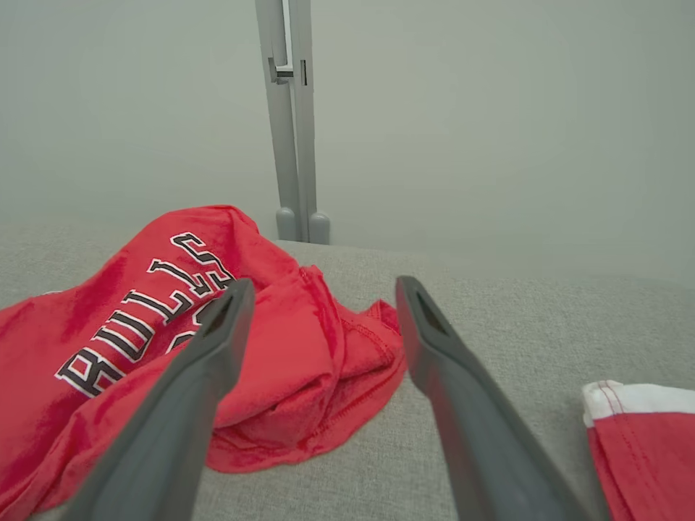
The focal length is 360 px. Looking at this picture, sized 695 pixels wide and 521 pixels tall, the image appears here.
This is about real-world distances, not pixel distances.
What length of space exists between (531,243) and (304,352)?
0.572 m

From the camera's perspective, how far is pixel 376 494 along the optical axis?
201 millimetres

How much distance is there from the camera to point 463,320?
30.9 centimetres

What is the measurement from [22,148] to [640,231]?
1196mm

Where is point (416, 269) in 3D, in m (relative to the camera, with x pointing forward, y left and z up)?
(0.370, -0.069, -0.009)

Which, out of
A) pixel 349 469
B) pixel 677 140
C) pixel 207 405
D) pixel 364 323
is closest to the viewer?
pixel 207 405

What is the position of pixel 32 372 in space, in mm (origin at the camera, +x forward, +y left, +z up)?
(216, 211, -76)

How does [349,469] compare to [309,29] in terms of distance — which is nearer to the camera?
[349,469]

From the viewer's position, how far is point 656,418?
8.01 inches

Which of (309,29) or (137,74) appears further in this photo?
(137,74)

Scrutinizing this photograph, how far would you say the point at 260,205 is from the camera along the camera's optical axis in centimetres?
70.1

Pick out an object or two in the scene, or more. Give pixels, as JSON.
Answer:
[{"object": "white band", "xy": [668, 399]}]

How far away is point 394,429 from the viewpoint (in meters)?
0.230

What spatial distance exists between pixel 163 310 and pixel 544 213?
59.9 cm

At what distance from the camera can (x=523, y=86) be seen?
0.509 metres

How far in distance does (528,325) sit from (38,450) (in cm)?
35.1

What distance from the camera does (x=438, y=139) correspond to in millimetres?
569

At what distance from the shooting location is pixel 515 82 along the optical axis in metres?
0.507
